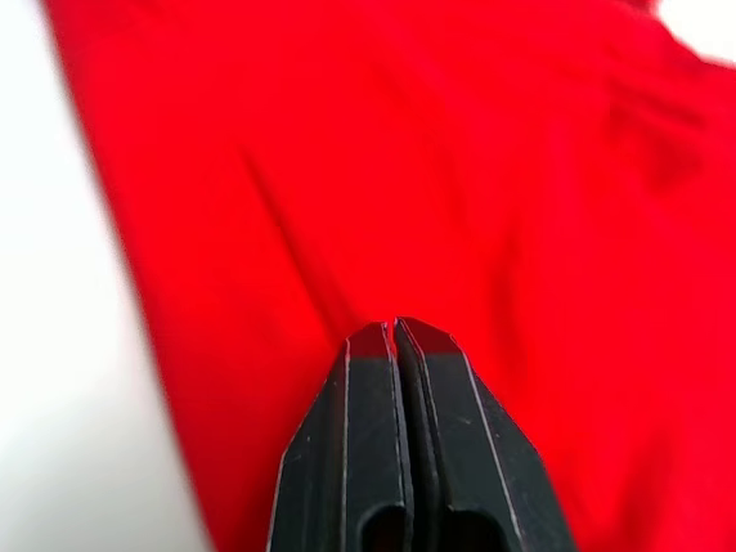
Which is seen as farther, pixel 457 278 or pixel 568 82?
pixel 568 82

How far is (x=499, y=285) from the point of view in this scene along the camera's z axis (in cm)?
11.9

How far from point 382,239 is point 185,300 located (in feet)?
0.157

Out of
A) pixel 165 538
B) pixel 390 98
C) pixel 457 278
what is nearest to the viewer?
pixel 165 538

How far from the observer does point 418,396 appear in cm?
6.8

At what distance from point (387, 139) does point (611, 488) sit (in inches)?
4.16

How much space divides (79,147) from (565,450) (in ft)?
0.464

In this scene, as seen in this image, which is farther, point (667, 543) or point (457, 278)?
point (457, 278)

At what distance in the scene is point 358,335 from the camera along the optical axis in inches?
3.35

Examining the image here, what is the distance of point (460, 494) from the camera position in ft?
0.181

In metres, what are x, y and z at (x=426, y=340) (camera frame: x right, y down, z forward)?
(0.009, 0.010, 0.079)

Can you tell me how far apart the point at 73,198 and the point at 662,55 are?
229mm

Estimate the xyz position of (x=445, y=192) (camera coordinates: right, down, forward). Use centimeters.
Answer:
(2.1, -2.3, 13.7)

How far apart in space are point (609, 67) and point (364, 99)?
110mm

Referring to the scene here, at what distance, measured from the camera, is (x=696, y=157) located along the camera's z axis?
0.560 feet

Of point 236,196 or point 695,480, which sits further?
point 236,196

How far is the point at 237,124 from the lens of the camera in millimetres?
144

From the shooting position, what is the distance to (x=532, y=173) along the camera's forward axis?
0.148 m

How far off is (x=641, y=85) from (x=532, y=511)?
19.6 centimetres

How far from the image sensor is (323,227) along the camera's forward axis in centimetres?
12.3

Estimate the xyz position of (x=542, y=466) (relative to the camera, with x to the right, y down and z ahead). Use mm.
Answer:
(21, 23, 61)

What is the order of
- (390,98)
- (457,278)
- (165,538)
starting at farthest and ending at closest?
(390,98) > (457,278) > (165,538)

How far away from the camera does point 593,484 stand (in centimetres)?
9.1
